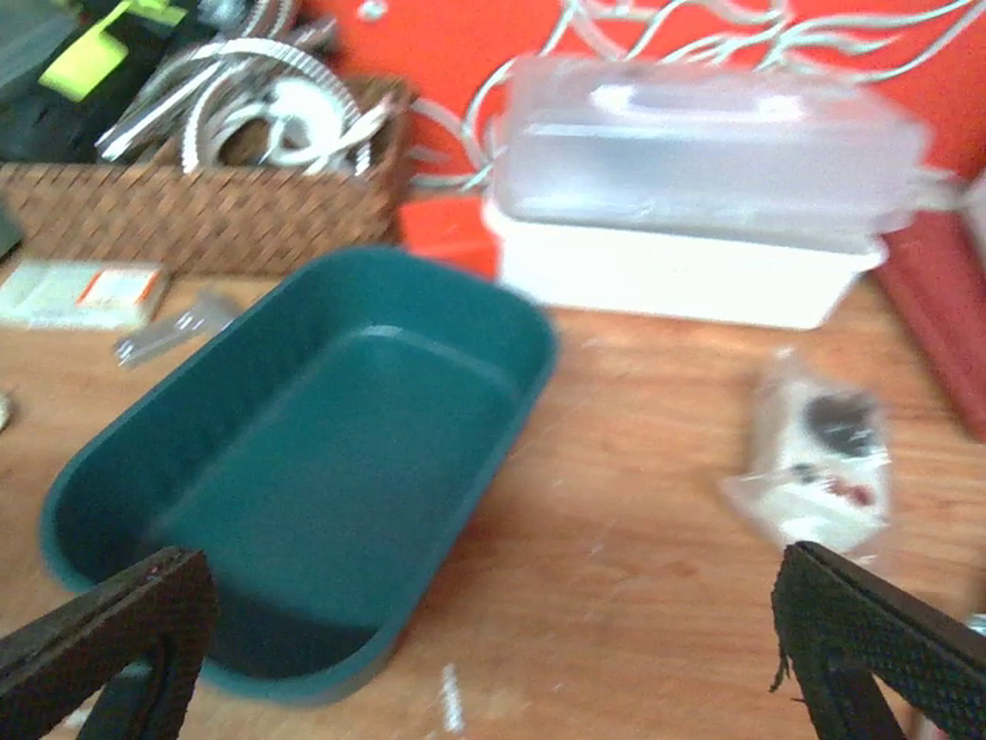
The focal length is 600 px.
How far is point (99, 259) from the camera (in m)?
0.418
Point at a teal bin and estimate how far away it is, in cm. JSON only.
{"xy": [324, 447], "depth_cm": 34.3}
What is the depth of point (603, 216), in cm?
38.3
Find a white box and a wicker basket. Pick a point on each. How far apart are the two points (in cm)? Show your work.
White box: pixel (737, 281), depth ≈ 40.9 cm
Wicker basket: pixel (227, 219), depth ≈ 39.9 cm
Gap in the image plane ≈ 34.8 cm
Depth gap = 40.9 − 39.9 = 1.0 cm
Total distance = √(gap in the image plane² + depth gap²) = √(34.8² + 1.0²) = 34.8 cm
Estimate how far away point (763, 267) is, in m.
0.397
